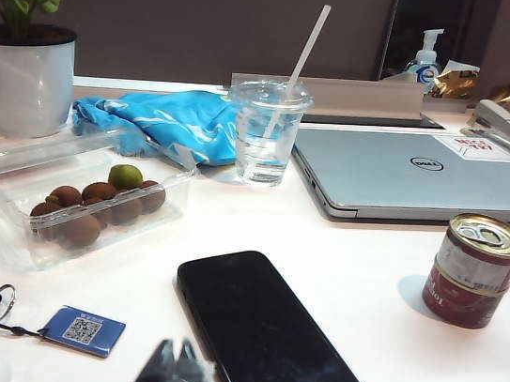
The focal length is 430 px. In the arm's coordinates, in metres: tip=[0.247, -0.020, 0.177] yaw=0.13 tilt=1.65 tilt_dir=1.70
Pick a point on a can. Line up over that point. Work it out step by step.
Can: at (469, 278)
Spot straight below the gripper: below the image
Error right in the image ~ 0.199 m
Error up in the image ~ 0.190 m
Image right, in the arm's axes = (cos(yaw), sin(yaw)) = (cos(0.13), sin(0.13)) = (0.992, 0.130)
Image up, in the arm's axes = (-sin(yaw), cos(yaw)) = (-0.130, 0.992)
Move = error right * image right + error up * image up = 0.199 * (0.992, 0.130) + 0.190 * (-0.130, 0.992) = (0.173, 0.214) m
Target = tip + move = (0.247, -0.020) + (0.173, 0.214) = (0.420, 0.194) m
Distance to move = sqrt(0.173**2 + 0.214**2) = 0.275 m
Lined up before the move (within 0.02 m)? 0.275 >= 0.02, so no
